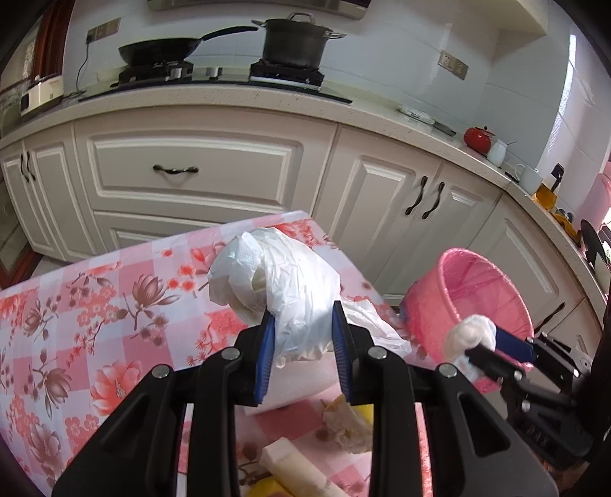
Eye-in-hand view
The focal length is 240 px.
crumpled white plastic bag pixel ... (283, 279)
